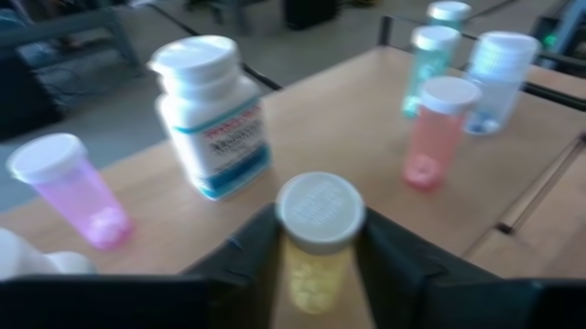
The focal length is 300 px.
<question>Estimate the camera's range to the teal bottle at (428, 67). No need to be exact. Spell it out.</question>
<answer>twenty centimetres</answer>
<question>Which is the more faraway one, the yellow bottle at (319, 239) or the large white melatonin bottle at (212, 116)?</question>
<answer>the large white melatonin bottle</answer>
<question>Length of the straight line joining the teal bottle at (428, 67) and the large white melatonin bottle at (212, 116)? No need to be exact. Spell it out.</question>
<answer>fifteen centimetres</answer>
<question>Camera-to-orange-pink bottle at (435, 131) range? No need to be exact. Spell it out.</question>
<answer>fifteen centimetres</answer>
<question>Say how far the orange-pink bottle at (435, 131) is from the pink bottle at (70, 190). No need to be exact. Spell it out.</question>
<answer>eighteen centimetres</answer>
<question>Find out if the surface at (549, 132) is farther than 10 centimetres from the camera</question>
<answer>yes</answer>
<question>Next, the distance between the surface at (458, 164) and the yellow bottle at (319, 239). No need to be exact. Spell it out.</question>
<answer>fourteen centimetres</answer>
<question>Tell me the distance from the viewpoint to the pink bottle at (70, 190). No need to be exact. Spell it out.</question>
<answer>fourteen centimetres</answer>
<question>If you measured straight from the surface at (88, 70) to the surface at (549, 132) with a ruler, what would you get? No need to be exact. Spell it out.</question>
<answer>three hundred twenty-four centimetres</answer>
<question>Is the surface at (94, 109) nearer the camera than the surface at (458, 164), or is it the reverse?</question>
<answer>the surface at (458, 164)</answer>
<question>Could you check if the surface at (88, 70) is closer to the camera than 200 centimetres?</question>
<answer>no</answer>
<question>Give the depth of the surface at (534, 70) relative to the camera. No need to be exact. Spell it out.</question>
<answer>fifty-six centimetres</answer>
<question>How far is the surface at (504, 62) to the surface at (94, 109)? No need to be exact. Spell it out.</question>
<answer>two hundred sixty-nine centimetres</answer>
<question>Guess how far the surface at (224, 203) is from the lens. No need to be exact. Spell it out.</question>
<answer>eighteen centimetres</answer>
